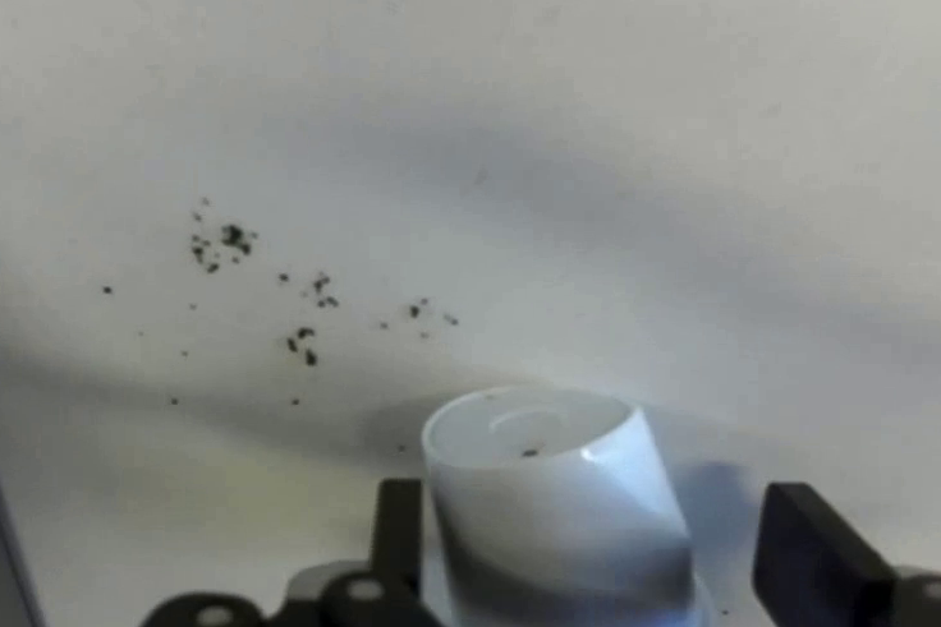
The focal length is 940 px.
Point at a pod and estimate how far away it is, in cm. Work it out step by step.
Location: (563, 525)
Endpoints: (448, 575), (684, 517)
Size in pixels = √((684 − 448)² + (575 − 517)²) = 243 px
Actual size ≈ 4.2 cm
Distance = focal length × actual size ÷ size in pixels = 940 × 4.2 ÷ 243 = 16.2 cm
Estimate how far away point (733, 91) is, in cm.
14.1
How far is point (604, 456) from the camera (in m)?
0.150
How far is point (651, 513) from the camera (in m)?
0.156
